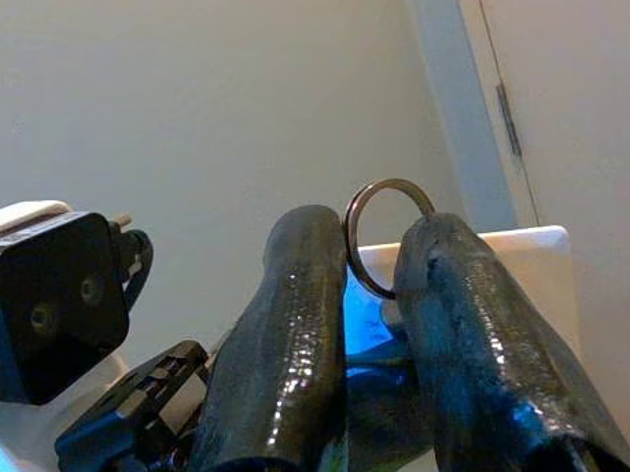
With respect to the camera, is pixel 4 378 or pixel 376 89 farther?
pixel 376 89

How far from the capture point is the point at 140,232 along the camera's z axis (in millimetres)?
193

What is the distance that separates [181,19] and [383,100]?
1.032ft

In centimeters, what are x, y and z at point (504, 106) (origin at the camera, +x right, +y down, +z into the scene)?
(30.6, -21.0, 88.1)

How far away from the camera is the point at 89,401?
0.16 m

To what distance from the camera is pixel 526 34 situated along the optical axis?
0.83 meters

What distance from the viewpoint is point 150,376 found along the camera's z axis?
146 mm

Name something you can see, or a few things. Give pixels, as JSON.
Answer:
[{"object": "metal ring", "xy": [382, 238]}]

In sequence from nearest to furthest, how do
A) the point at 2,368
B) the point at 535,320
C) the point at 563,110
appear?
the point at 535,320 → the point at 2,368 → the point at 563,110

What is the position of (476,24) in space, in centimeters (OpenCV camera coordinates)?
(26.0, -34.0, 87.1)

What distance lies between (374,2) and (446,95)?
0.20 meters

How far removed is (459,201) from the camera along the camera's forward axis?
890mm

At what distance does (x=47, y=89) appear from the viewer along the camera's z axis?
597mm

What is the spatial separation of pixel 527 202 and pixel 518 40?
25.5cm

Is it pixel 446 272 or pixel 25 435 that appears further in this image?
pixel 25 435

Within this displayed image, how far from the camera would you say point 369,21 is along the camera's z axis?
2.710 ft

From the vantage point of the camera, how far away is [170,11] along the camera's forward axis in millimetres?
670

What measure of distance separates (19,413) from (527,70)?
2.825ft
